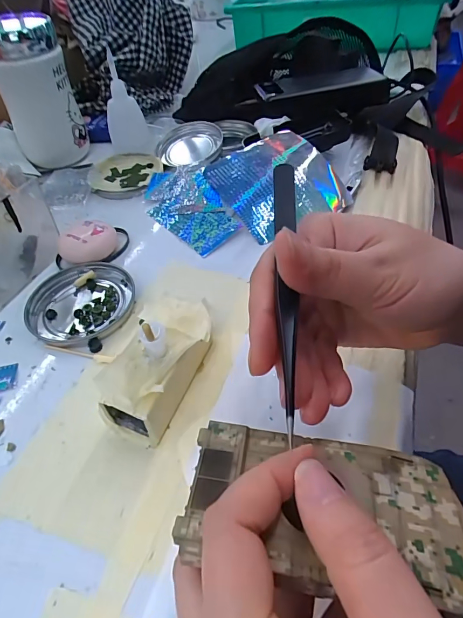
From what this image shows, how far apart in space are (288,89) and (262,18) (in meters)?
0.297

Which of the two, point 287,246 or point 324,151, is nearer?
point 287,246

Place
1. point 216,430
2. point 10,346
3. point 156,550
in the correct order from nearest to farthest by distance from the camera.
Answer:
point 216,430 < point 156,550 < point 10,346

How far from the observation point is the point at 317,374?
16.9cm

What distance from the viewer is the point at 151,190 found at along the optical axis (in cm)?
38.5

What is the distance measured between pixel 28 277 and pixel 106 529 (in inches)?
8.35

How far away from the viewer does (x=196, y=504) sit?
0.143m

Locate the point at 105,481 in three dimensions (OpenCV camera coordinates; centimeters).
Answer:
(-6.7, 9.0, 21.1)

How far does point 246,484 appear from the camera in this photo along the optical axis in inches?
5.27

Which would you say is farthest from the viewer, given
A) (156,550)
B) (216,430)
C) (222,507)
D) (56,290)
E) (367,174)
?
(367,174)

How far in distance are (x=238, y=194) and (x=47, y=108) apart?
241mm

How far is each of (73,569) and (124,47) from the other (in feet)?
1.778

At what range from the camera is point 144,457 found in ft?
0.713

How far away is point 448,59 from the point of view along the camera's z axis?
2.219 metres

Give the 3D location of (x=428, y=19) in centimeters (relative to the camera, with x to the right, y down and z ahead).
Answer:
(30.9, -45.6, 58.8)

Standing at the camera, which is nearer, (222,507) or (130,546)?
(222,507)

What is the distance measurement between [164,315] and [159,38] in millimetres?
454

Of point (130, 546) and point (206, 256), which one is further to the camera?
point (206, 256)

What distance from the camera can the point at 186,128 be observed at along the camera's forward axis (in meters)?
0.447

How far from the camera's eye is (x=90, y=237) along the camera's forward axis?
12.29 inches

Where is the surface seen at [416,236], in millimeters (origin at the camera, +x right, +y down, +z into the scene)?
(84, -33, 176)

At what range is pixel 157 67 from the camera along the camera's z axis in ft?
1.687

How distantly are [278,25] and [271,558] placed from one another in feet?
2.523
